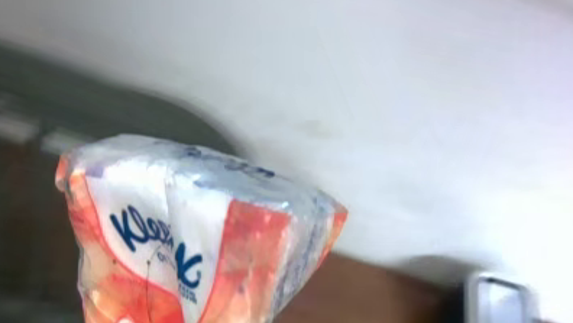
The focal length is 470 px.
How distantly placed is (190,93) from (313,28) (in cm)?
14.2

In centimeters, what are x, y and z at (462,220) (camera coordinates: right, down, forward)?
(20.8, 7.3, 59.1)

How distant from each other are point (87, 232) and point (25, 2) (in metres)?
0.43

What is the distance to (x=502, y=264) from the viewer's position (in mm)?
640

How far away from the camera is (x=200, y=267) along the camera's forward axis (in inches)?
2.91

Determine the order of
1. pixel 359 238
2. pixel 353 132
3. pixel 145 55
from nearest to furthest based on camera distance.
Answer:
pixel 145 55 < pixel 353 132 < pixel 359 238

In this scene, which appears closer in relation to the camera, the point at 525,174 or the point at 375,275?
the point at 525,174

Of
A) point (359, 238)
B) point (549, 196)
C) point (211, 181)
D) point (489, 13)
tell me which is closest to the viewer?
point (211, 181)

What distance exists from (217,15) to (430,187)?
0.998ft

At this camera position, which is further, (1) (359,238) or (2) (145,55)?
(1) (359,238)

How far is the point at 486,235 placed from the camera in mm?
606

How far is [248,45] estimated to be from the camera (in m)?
0.45

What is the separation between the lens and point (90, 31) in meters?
0.45

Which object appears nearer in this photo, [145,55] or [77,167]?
[77,167]

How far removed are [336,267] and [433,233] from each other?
0.13 metres

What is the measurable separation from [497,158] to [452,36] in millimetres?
157

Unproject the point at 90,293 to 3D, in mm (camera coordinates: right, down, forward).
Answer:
(-43, 29, 97)

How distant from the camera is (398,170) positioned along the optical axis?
0.54 meters

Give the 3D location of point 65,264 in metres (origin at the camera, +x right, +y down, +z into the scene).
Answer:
(-0.175, 0.081, 0.348)

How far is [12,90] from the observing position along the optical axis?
0.25 metres

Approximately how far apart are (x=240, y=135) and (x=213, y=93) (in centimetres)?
6.0

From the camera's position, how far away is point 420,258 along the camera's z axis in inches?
25.30

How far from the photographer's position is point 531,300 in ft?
1.93
